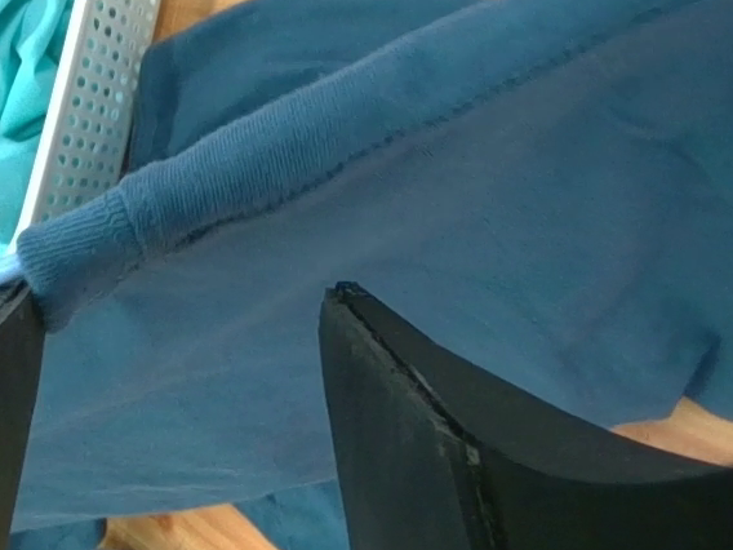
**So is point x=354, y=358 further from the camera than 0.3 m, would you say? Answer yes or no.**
no

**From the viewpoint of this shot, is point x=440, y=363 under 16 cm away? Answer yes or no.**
yes

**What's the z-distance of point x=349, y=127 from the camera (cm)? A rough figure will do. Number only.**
14

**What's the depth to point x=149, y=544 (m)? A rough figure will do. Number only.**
0.48

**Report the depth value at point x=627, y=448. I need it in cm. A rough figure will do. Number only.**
8

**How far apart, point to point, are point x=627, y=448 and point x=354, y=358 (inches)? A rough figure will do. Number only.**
2

